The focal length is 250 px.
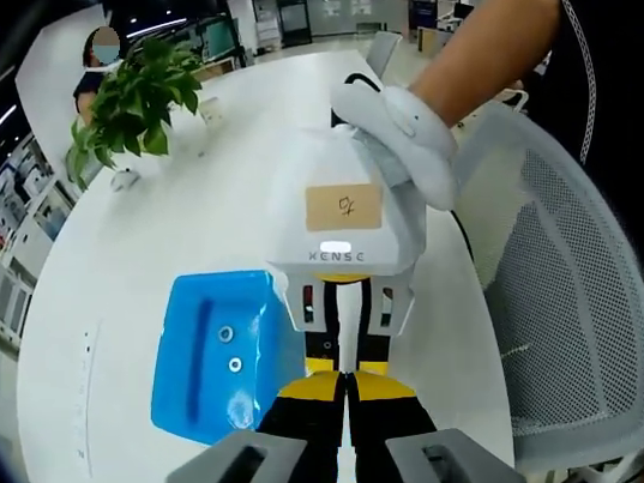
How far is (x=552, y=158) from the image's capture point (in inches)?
7.49

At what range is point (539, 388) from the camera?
0.539 feet

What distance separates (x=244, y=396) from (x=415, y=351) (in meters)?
0.177

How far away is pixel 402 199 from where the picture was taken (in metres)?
0.091

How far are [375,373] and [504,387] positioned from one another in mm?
151

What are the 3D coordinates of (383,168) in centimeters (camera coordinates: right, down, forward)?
(2.1, -2.6, 8.6)

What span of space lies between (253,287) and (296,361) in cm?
8.7

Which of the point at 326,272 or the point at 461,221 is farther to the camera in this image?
the point at 461,221

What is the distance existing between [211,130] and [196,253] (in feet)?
1.545

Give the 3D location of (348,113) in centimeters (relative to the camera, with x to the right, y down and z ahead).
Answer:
(0.9, -4.7, 8.4)

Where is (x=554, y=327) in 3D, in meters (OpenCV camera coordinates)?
(0.250, 0.090, 0.175)

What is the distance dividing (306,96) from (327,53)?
35.43 inches

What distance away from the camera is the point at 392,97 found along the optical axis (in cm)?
7.3

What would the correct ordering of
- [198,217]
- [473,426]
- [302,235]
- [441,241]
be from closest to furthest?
[302,235]
[473,426]
[441,241]
[198,217]

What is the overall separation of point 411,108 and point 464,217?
328 mm

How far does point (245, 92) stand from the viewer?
843 millimetres

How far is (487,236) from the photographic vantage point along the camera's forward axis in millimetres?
301

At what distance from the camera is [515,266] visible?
0.252 metres

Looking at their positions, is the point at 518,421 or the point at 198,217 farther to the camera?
the point at 198,217

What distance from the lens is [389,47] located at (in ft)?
2.439

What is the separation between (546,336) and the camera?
0.183m

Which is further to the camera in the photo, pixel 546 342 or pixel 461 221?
pixel 461 221

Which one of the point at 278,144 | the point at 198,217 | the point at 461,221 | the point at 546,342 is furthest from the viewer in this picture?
the point at 278,144
